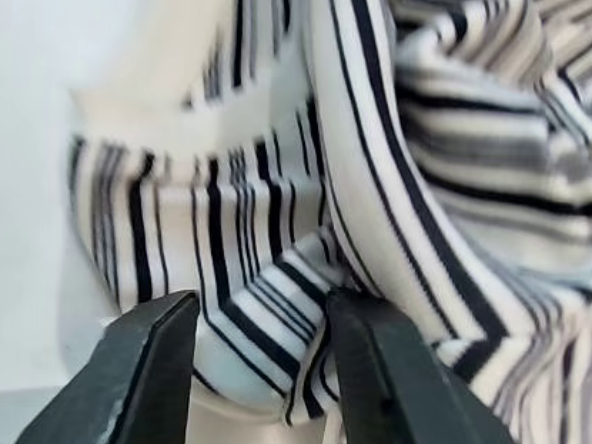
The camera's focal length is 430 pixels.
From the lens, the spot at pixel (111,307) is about 10.7 centimeters away.
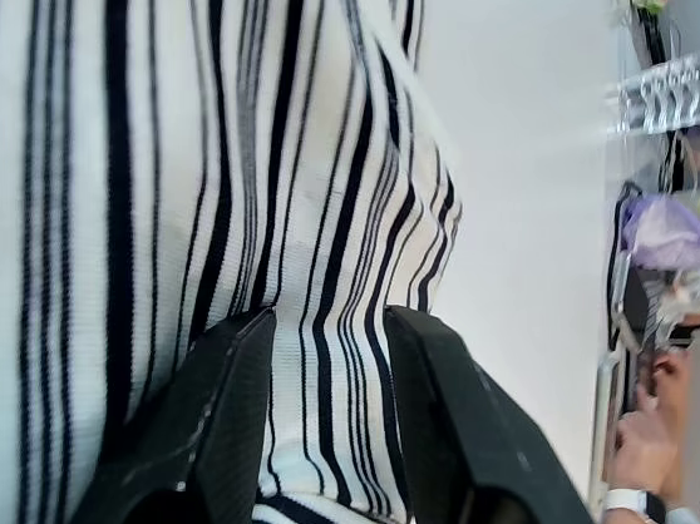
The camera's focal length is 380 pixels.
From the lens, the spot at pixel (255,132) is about 8.9 centimeters away.
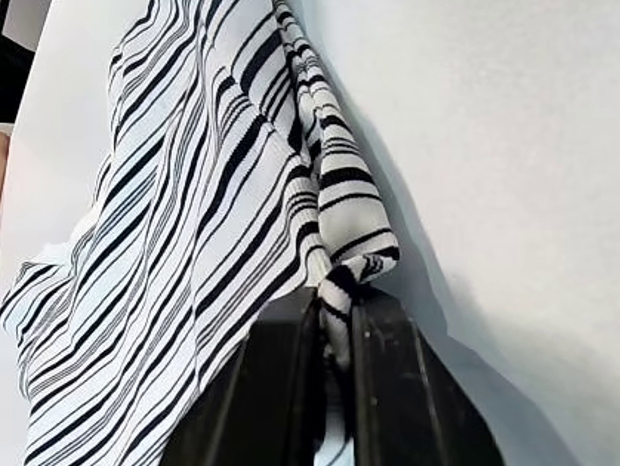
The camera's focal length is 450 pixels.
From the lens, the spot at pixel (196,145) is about 18.2 centimeters away.
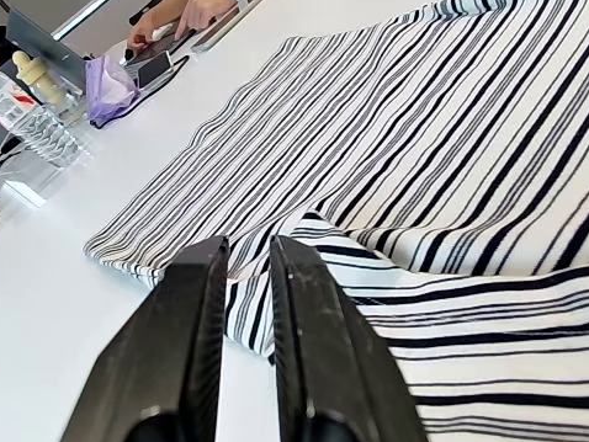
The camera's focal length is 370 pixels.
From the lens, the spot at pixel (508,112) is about 20.1 centimeters away.
